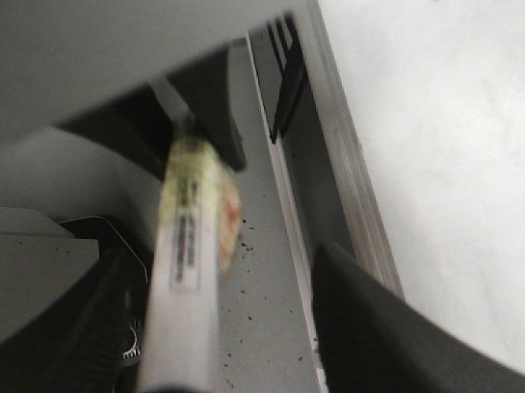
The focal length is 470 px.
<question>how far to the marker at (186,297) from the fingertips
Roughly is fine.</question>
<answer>0.02 m.</answer>
